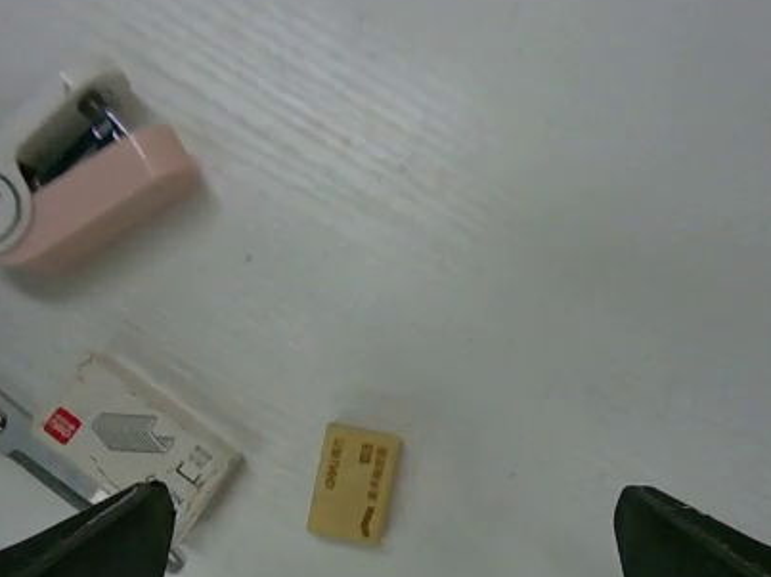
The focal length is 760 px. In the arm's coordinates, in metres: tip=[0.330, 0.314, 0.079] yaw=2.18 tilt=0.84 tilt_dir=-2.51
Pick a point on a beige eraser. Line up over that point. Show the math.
Beige eraser: pixel (354, 482)
Spot straight below the gripper: (399, 465)
Error right in the image ≈ -0.012 m
Error up in the image ≈ -0.005 m
Image right, in the arm's axes = (cos(yaw), sin(yaw)) = (cos(2.18), sin(2.18)) = (-0.572, 0.820)
Image up, in the arm's axes = (-sin(yaw), cos(yaw)) = (-0.820, -0.572)
Move = error right · image right + error up · image up = -0.012 · (-0.572, 0.820) + (-0.005) · (-0.820, -0.572) = (0.011, -0.007) m
New position = tip + move = (0.330, 0.314) + (0.011, -0.007) = (0.341, 0.307) m
Length of the move = √(0.011² + (-0.007)²) = 0.013 m
Lined up before the move (within 0.02 m)? 0.013 < 0.02, so yes
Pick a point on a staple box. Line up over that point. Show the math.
Staple box: pixel (138, 442)
Spot straight below the gripper: (399, 465)
Error right in the image ≈ -0.074 m
Error up in the image ≈ 0.008 m
Image right, in the arm's axes = (cos(yaw), sin(yaw)) = (cos(2.18), sin(2.18)) = (-0.572, 0.820)
Image up, in the arm's axes = (-sin(yaw), cos(yaw)) = (-0.820, -0.572)
Move = error right · image right + error up · image up = -0.074 · (-0.572, 0.820) + 0.008 · (-0.820, -0.572) = (0.036, -0.065) m
New position = tip + move = (0.330, 0.314) + (0.036, -0.065) = (0.366, 0.249) m
Length of the move = √(0.036² + (-0.065)²) = 0.074 m
Lined up before the move (within 0.02 m)? 0.074 ≥ 0.02, so no
